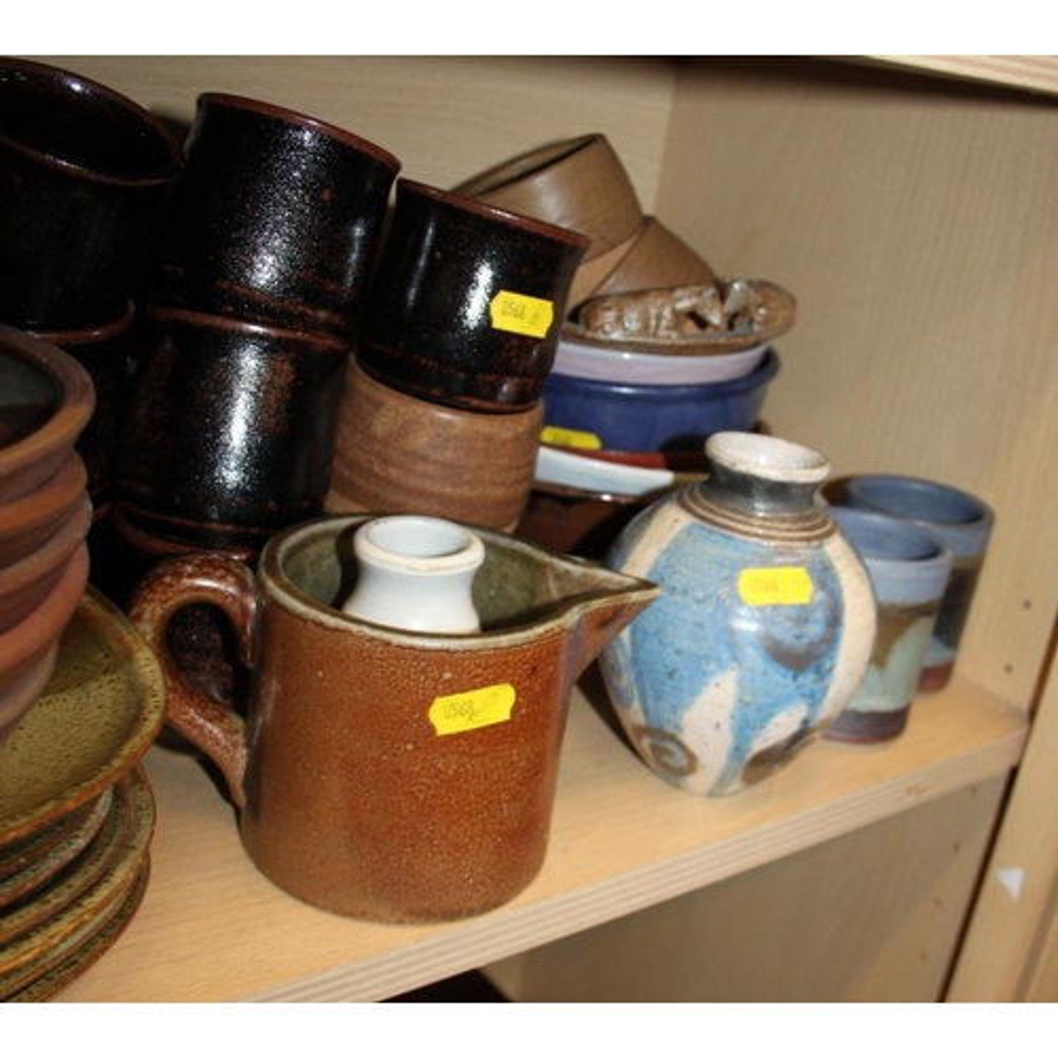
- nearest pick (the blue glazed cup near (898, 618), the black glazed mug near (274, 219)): black glazed mug
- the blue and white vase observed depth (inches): 29.9
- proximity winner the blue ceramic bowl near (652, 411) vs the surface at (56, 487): surface at (56, 487)
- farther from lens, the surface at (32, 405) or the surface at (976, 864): surface at (976, 864)
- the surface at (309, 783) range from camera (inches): 26.9
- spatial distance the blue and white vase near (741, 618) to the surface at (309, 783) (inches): 7.3
